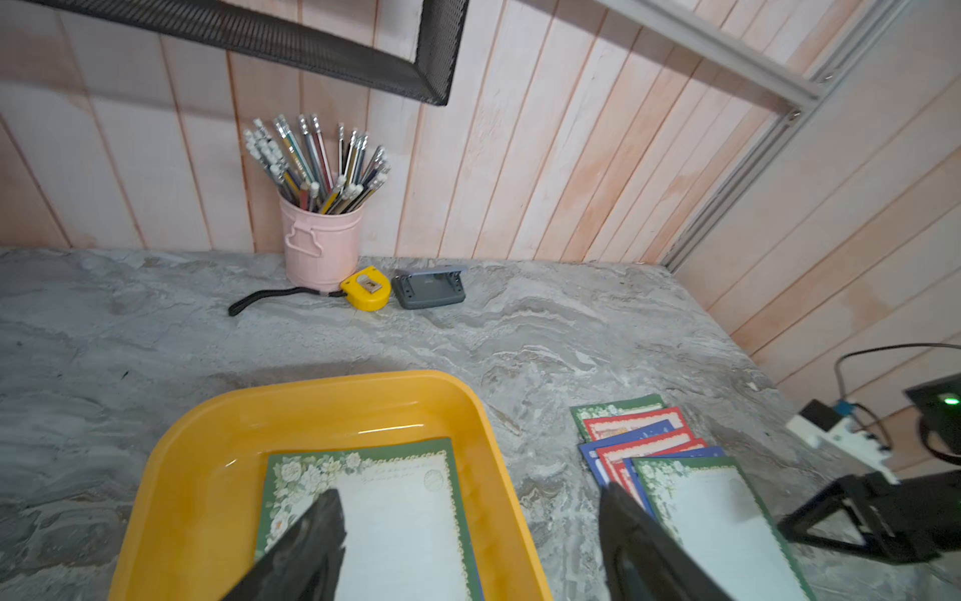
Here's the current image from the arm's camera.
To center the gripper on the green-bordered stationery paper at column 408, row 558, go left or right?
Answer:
left
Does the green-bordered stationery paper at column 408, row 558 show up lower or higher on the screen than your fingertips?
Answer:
lower
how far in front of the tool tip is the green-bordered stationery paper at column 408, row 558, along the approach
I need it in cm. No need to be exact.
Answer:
10
